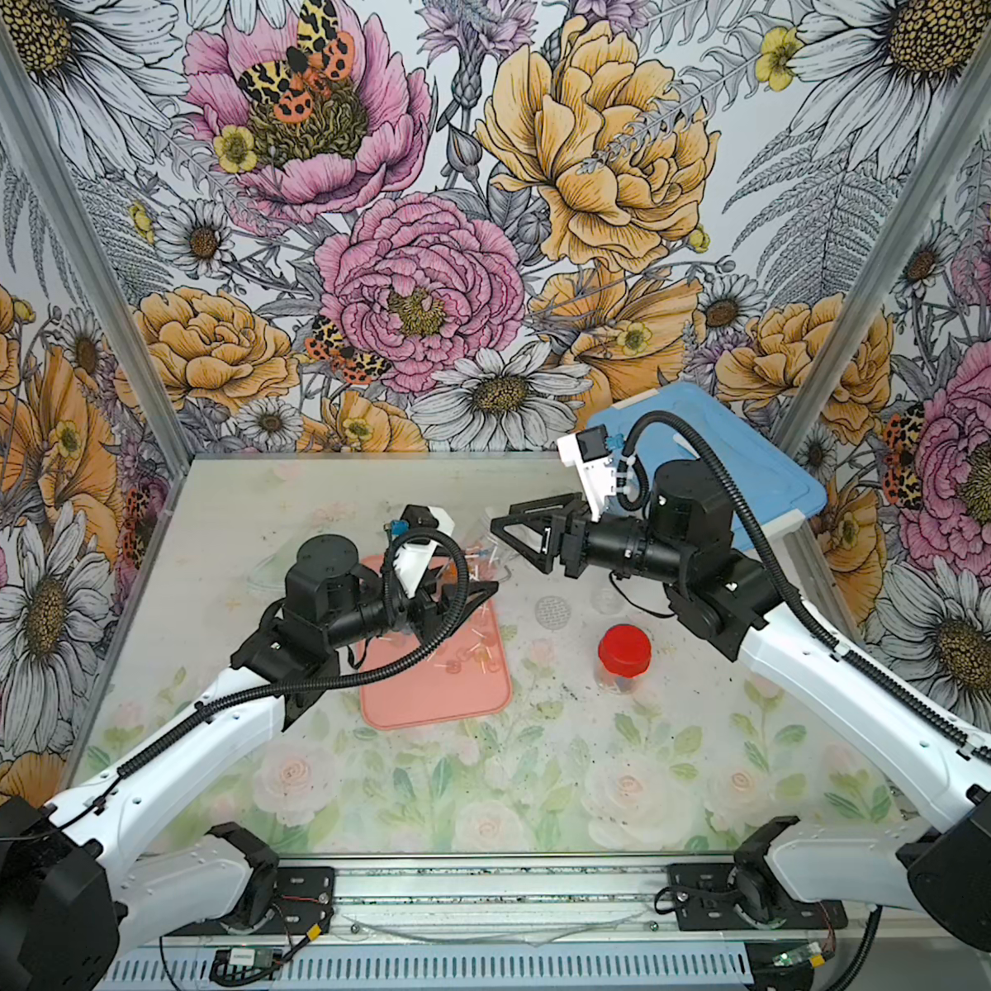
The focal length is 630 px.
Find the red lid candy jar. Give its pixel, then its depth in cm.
(624, 651), 87.4 cm
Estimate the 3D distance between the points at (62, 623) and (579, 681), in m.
0.761
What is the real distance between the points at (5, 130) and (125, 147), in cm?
13.4
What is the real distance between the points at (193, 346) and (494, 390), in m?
0.536
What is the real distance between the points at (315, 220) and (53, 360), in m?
0.422
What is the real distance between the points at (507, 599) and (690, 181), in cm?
67.6
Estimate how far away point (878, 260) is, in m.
0.950
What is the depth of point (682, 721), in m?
0.906
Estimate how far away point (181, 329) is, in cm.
106.4
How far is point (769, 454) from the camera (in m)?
0.995
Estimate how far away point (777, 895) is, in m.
0.653
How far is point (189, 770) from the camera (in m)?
0.479
